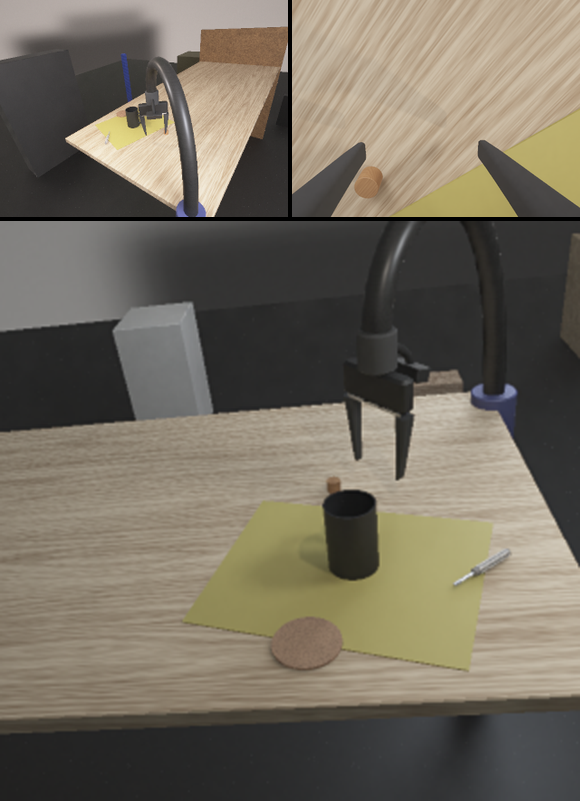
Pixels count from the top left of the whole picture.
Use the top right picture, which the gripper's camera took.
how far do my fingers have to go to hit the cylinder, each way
Left 52 mm; down 46 mm; forward 23 mm
